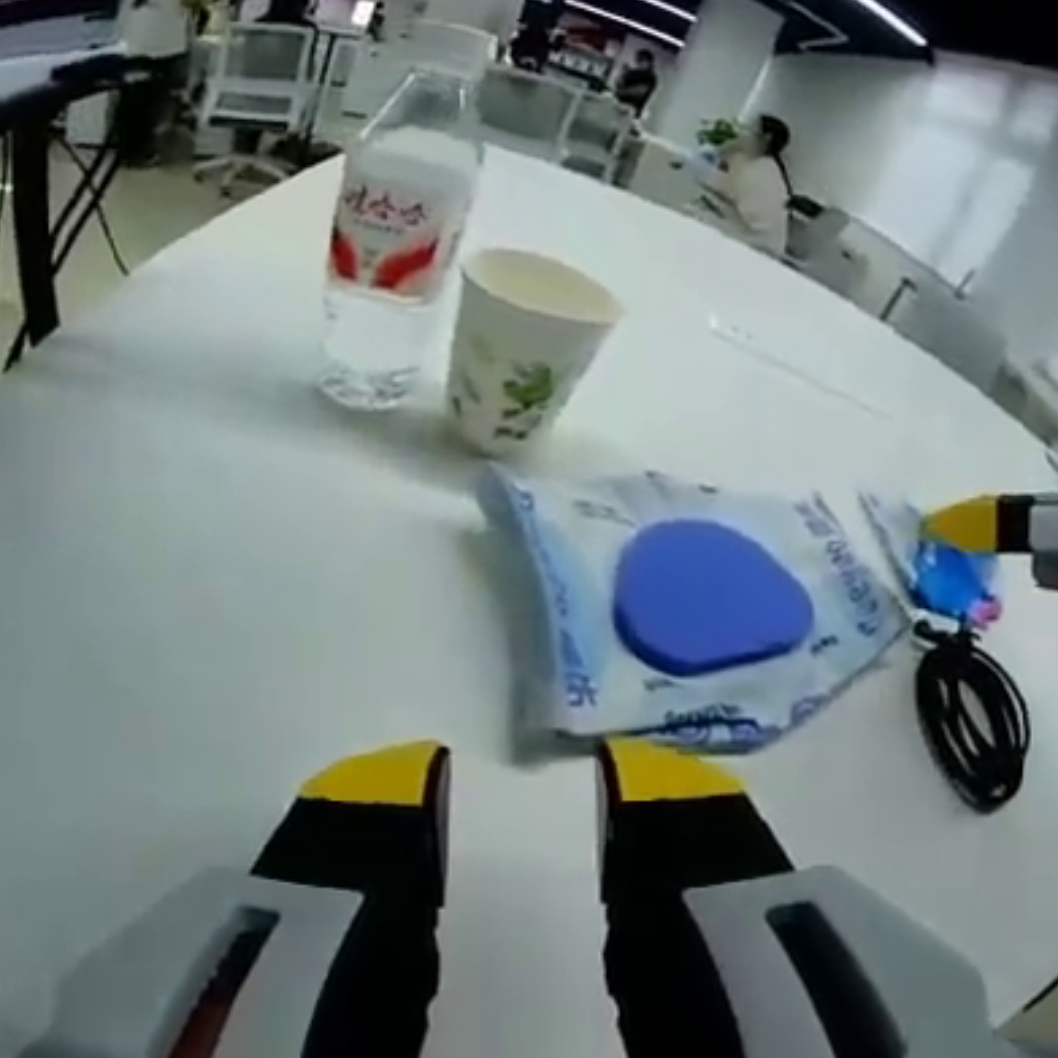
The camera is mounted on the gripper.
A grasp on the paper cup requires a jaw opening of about 5.8 centimetres.
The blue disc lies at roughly 23.2 centimetres from the camera.
